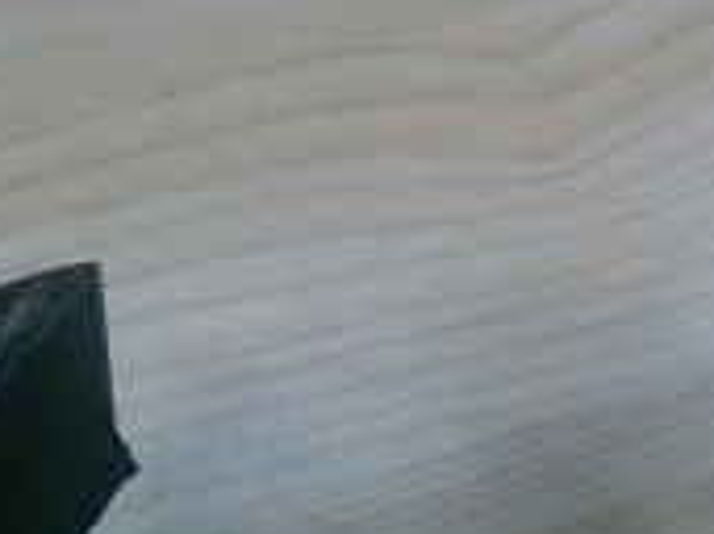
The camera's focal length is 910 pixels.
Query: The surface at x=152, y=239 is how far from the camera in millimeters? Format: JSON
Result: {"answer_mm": 159}
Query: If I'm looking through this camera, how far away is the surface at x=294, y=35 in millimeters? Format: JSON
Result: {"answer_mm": 184}
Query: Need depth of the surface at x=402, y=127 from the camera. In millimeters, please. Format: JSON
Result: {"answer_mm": 168}
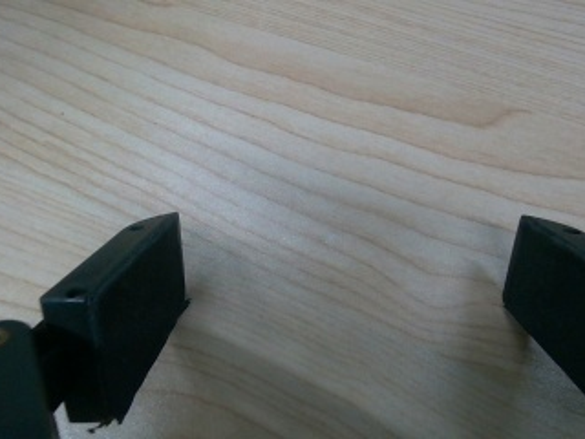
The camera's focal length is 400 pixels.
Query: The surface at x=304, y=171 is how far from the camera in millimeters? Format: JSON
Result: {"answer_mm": 119}
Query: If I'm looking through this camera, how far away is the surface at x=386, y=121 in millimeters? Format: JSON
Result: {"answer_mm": 126}
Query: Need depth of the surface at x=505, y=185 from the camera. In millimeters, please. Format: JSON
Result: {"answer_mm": 114}
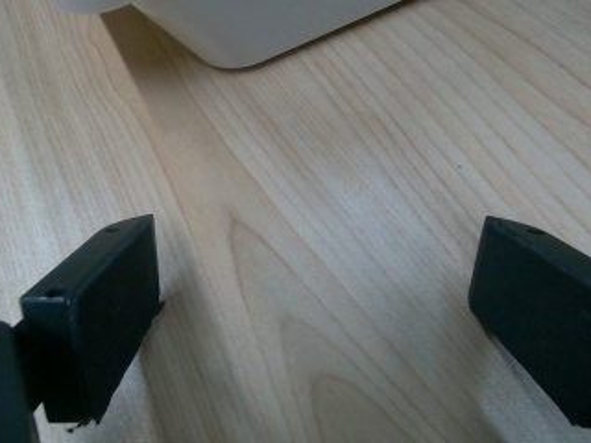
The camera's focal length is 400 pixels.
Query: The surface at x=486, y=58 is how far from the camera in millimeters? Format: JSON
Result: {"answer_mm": 146}
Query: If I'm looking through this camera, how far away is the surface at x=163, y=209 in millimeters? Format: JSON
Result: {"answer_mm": 113}
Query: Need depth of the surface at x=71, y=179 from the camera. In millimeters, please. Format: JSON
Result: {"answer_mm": 117}
